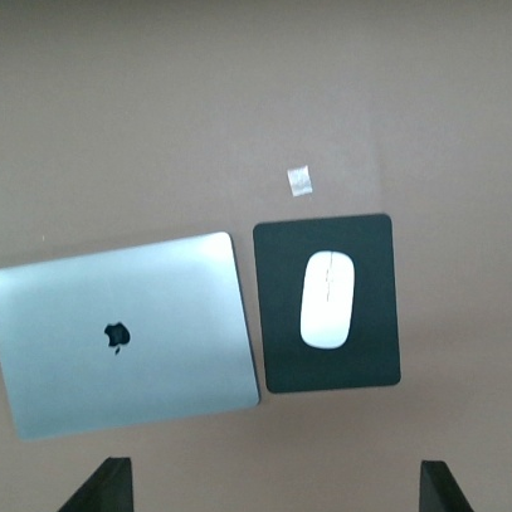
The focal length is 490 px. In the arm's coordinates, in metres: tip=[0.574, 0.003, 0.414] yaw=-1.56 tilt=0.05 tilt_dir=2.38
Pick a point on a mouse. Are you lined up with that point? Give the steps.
Mouse: pixel (328, 298)
Where the gripper would land: (311, 297)
Error right in the image ≈ 0.021 m
Error up in the image ≈ -0.001 m
Image right, in the arm's axes = (cos(yaw), sin(yaw)) = (cos(-1.56), sin(-1.56)) = (0.011, -1.000)
Image up, in the arm's axes = (-sin(yaw), cos(yaw)) = (1.000, 0.011)
Move = error right · image right + error up · image up = 0.021 · (0.011, -1.000) + (-0.001) · (1.000, 0.011) = (-0.001, -0.021) m
Goal = tip + move = (0.574, 0.003) + (-0.001, -0.021) = (0.573, -0.018) m
Distance to move = √((-0.001)² + (-0.021)²) = 0.021 m
Lined up (within 0.02 m)? 0.021 ≥ 0.02, so no
